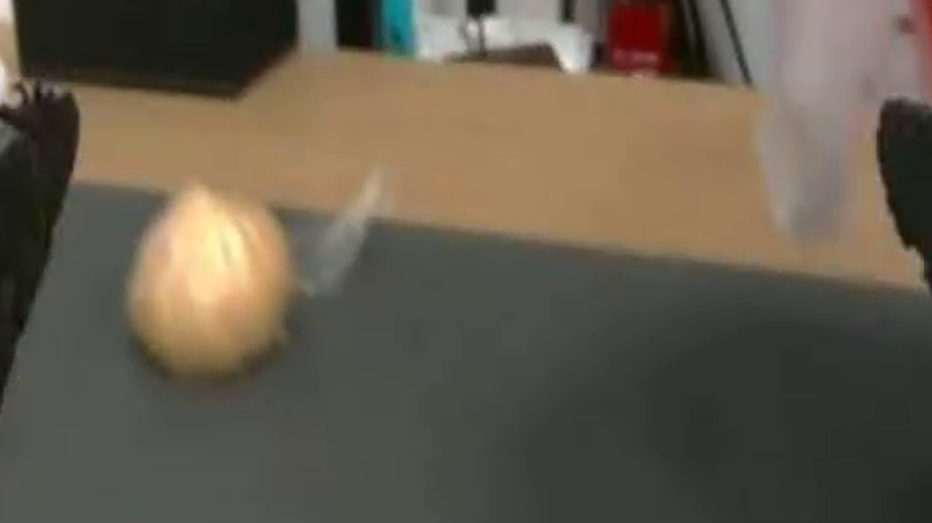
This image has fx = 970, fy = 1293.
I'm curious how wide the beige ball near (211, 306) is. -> Just about 7.3 cm.
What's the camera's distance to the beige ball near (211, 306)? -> About 43.7 cm from the camera.
